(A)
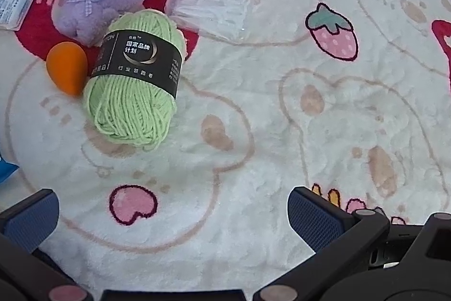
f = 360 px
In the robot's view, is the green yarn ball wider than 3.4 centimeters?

yes

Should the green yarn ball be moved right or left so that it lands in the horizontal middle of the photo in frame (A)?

right

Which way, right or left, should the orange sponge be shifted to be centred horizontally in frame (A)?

right

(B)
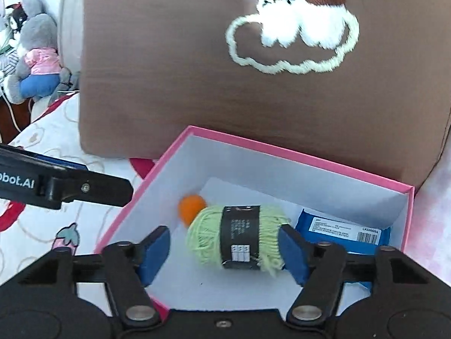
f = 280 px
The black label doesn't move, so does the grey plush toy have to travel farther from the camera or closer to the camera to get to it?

closer

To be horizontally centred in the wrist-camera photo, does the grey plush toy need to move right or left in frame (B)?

right

